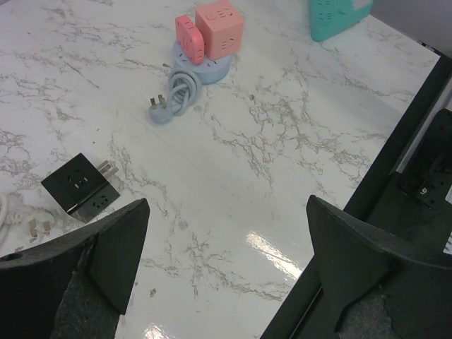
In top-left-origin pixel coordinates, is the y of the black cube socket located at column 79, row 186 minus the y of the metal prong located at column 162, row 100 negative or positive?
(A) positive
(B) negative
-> (A) positive
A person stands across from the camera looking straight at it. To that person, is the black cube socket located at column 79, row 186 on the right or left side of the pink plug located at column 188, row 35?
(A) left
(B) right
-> (B) right
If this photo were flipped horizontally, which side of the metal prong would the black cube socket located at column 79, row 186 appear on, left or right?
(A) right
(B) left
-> (A) right
